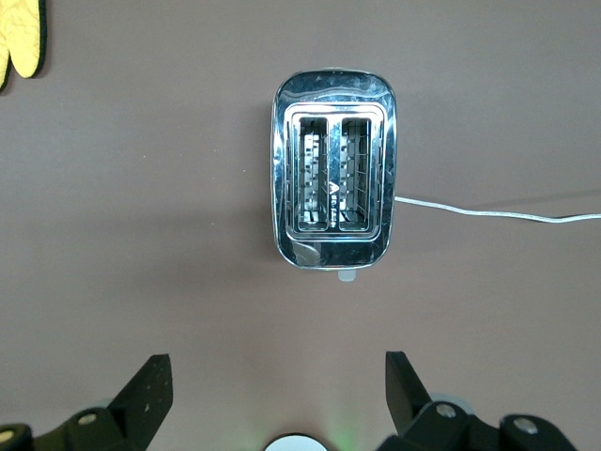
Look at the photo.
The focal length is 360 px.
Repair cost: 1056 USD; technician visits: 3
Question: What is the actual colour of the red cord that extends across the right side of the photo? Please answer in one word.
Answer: White

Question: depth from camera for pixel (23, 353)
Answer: Roughly 69.4 centimetres

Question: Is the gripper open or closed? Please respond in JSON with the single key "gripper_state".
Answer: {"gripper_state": "open"}

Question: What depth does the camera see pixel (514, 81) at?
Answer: Roughly 60.1 centimetres

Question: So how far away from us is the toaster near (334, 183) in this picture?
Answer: Roughly 45.3 centimetres

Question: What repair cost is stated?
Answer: The stated repair cost is 1056 USD.

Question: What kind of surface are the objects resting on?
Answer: The objects are resting on a plain, greyish-brown flat surface.

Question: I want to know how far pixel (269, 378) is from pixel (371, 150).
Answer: Roughly 48.8 centimetres

